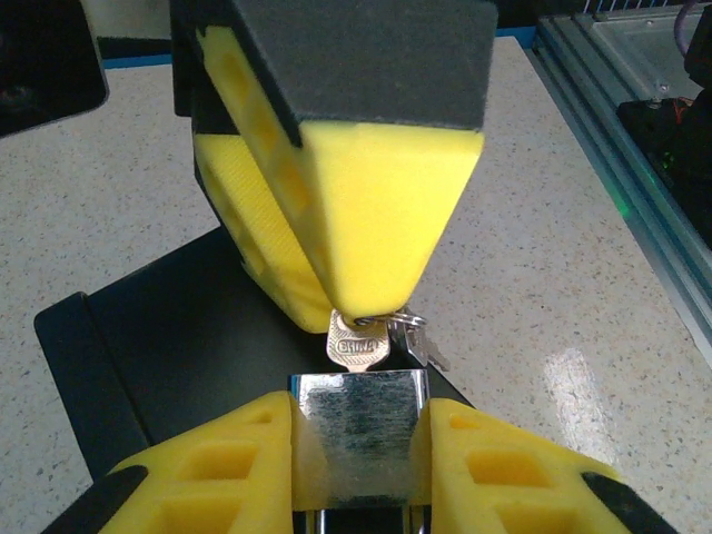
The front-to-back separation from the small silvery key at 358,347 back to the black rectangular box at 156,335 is 1.1 in.
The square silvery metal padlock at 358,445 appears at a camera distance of 3.3 in.
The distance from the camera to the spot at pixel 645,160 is 16.5 in.
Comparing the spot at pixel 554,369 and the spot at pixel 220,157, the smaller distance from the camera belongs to the spot at pixel 220,157.
